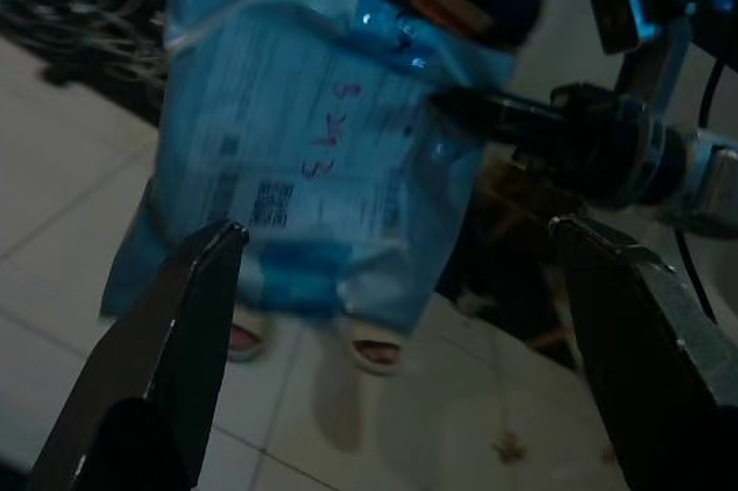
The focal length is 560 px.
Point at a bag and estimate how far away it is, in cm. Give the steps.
Position in the image: (302, 132)
Endpoints: (164, 113), (474, 180)
Size in pixels = sqrt((474 - 164)^2 + (180 - 113)^2) = 317 px
Physical size: about 15.7 cm
Distance from the camera = focal length * physical size / size in pixels = 560 * 15.7 / 317 = 27.7 cm
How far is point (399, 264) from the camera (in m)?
0.289
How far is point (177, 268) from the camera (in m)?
0.085
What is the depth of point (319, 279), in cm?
27.4
